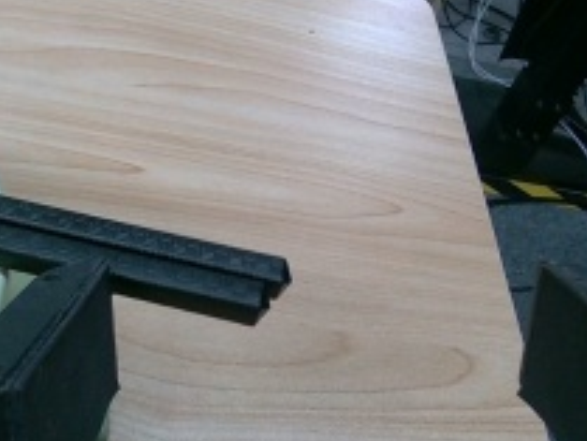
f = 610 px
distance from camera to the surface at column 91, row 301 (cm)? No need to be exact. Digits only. 8
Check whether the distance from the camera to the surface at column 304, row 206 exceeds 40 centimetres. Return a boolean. False
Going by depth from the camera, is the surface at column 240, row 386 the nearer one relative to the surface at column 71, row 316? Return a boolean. False
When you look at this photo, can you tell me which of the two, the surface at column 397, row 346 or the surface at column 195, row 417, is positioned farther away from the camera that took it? surface at column 397, row 346
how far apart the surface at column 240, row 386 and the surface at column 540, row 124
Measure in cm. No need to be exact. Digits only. 125
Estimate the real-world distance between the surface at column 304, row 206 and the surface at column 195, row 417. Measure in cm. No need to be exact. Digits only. 9
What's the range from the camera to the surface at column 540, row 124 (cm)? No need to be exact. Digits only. 128
